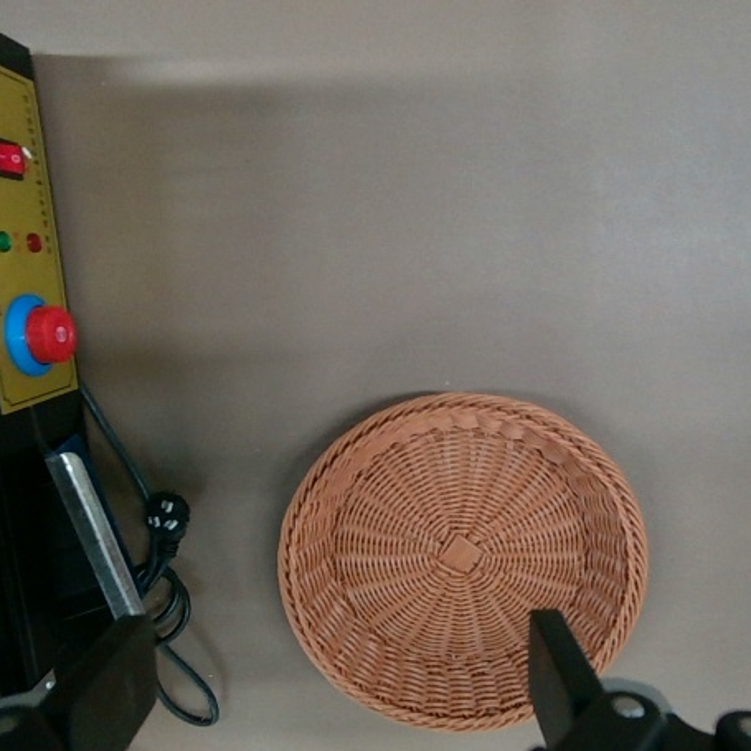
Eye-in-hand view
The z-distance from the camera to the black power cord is 531 mm.
